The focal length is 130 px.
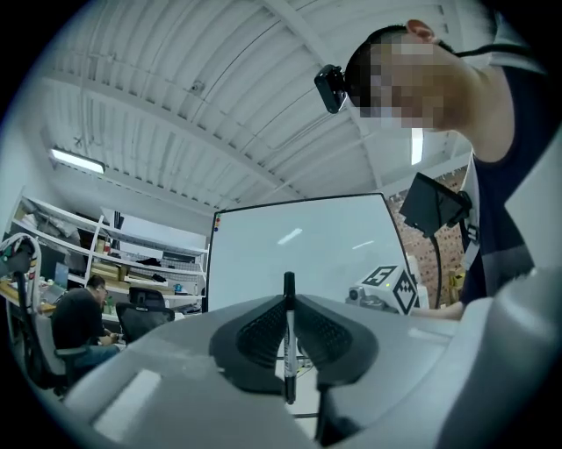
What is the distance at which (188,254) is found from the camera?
237.3 cm

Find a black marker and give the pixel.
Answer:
(289,347)

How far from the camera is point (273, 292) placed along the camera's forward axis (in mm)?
640

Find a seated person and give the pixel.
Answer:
(78, 320)

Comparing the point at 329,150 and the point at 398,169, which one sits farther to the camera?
the point at 398,169

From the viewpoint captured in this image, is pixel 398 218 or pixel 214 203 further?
pixel 214 203

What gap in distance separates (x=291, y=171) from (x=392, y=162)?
1.80 m

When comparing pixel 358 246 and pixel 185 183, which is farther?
pixel 185 183

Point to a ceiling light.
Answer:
[78, 161]

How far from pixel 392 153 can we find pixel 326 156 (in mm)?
1192

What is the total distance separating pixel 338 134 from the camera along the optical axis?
4.839 feet

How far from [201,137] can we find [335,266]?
1.82 meters

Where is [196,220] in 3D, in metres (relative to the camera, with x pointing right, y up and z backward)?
(-2.116, 0.175, -2.783)

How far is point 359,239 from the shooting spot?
691 mm

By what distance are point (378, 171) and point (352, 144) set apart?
0.80 meters

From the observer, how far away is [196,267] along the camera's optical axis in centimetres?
246.9

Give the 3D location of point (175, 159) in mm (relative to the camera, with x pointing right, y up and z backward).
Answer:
(-1613, 1003, -1476)

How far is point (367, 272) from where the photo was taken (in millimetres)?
619

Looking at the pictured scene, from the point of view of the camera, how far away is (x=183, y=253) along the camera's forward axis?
7.494ft

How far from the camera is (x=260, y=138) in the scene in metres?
1.49

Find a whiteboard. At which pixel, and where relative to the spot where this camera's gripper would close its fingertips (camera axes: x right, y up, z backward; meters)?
(299,250), offset (0.065, -0.068, -0.600)
